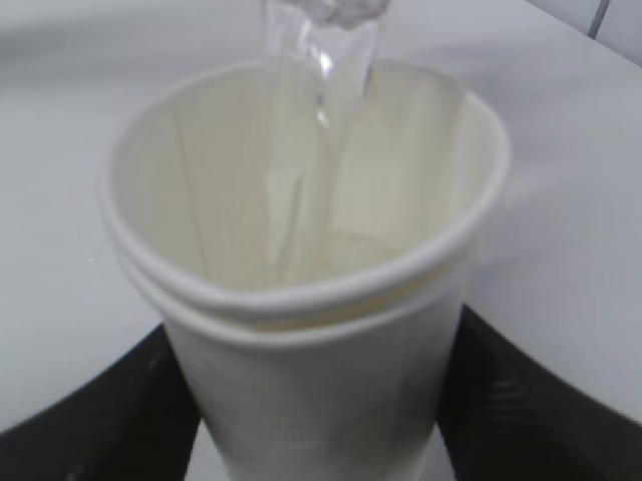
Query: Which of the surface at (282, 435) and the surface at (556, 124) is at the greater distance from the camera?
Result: The surface at (556, 124).
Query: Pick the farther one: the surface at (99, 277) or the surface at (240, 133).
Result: The surface at (99, 277).
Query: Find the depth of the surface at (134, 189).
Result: Roughly 9 cm.
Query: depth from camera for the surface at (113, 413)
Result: Roughly 7 cm.
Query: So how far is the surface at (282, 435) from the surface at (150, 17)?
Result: Roughly 41 cm.
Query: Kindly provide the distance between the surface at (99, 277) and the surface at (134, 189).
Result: Roughly 14 cm.
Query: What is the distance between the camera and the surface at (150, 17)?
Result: Roughly 41 cm.
